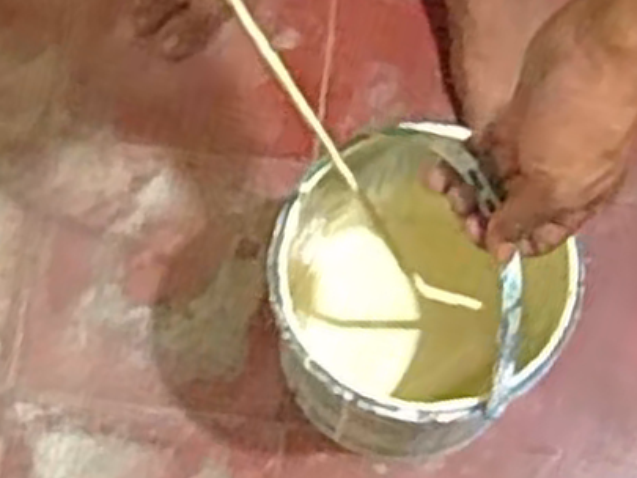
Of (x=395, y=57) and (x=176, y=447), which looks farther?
(x=395, y=57)

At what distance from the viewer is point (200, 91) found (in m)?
0.91

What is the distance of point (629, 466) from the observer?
83.4cm

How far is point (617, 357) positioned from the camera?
2.793 feet

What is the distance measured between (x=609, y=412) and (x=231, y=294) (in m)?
0.29

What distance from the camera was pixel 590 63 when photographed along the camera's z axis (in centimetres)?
50.1

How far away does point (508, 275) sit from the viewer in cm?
58.6

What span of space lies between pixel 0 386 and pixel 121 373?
0.290ft

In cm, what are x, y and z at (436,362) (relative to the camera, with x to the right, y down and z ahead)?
(8.1, 8.5, 80.6)

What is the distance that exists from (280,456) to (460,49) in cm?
32.8

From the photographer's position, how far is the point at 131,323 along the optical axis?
858 mm

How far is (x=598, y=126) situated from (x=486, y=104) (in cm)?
37.6

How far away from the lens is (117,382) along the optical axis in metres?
0.84

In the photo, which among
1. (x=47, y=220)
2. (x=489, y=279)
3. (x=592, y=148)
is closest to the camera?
(x=592, y=148)

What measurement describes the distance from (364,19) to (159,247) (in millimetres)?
243

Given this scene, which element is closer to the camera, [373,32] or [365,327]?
[365,327]

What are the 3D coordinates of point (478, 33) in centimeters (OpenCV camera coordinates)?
(11.7, -15.0, 87.3)

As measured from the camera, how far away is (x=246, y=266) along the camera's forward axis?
879 mm

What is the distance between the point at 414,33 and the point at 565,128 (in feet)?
1.40

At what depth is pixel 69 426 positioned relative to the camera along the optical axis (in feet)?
2.73

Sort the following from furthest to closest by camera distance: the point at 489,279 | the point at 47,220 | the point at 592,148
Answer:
the point at 47,220, the point at 489,279, the point at 592,148

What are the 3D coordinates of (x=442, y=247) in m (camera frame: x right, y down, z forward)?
(0.087, 0.006, 0.824)
